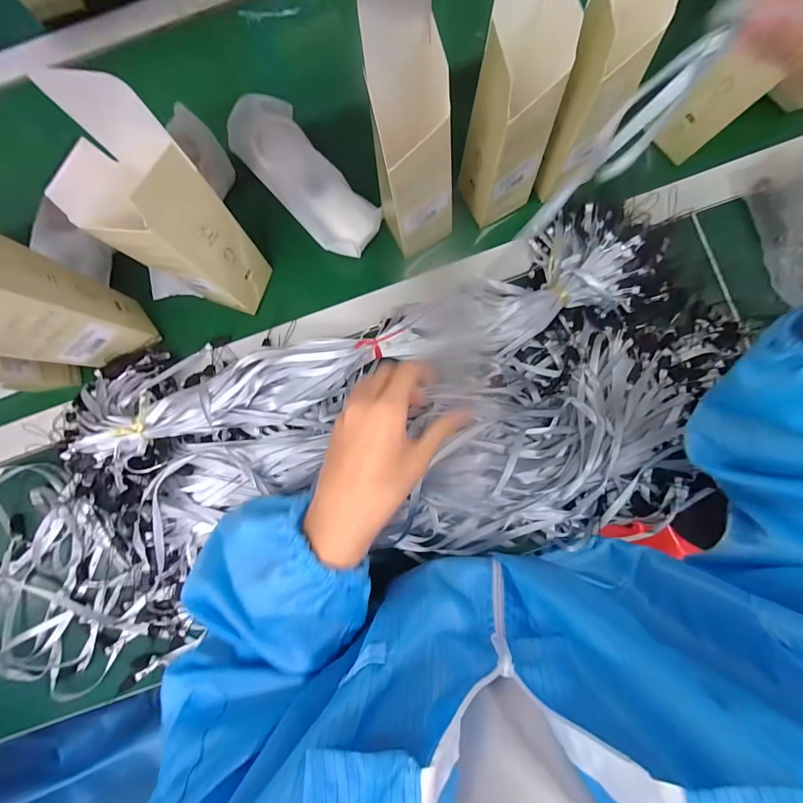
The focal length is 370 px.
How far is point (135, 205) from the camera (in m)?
0.289
